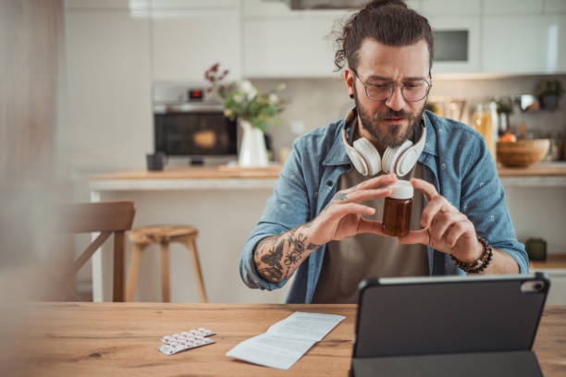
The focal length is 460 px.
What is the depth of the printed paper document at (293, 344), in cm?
87.5
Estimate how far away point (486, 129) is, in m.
2.439
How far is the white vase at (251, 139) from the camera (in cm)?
283.2
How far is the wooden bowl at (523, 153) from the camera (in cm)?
240.2
